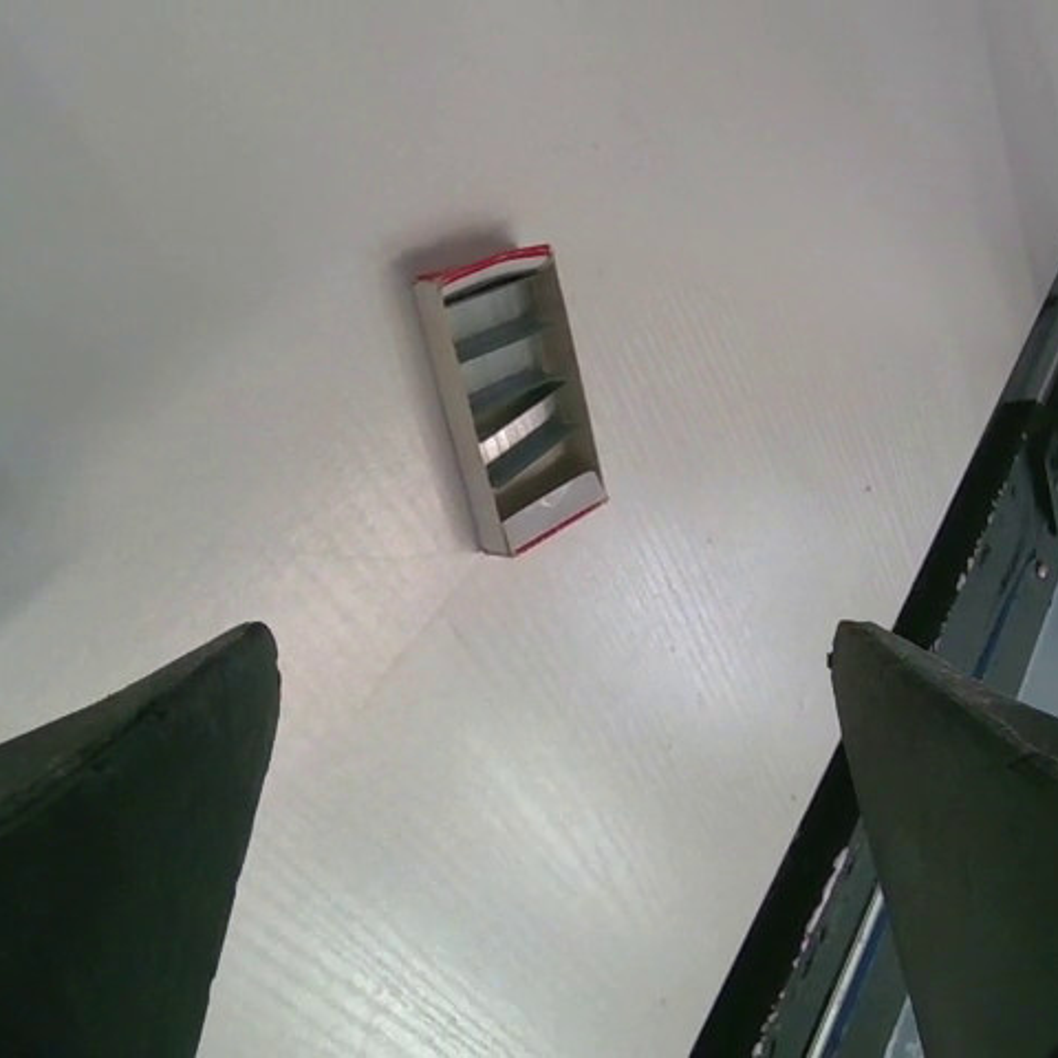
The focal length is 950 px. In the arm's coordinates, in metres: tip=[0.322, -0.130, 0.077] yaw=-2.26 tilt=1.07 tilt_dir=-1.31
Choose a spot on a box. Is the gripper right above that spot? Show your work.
Box: pixel (492, 307)
Going straight down, the gripper lands at: (307, 599)
Offset right in the image ~ 0.050 m
Offset up in the image ~ 0.064 m
Image right, in the arm's axes = (cos(yaw), sin(yaw)) = (cos(-2.26), sin(-2.26)) = (-0.636, -0.772)
Image up, in the arm's axes = (-sin(yaw), cos(yaw)) = (0.772, -0.636)
Move = offset right * image right + offset up * image up = 0.050 * (-0.636, -0.772) + 0.064 * (0.772, -0.636) = (0.018, -0.079) m
Goal = tip + move = (0.322, -0.130) + (0.018, -0.079) = (0.340, -0.209) m
Distance to move = sqrt(0.018**2 + (-0.079)**2) = 0.081 m
Lined up (within 0.02 m)? 0.081 >= 0.02, so no
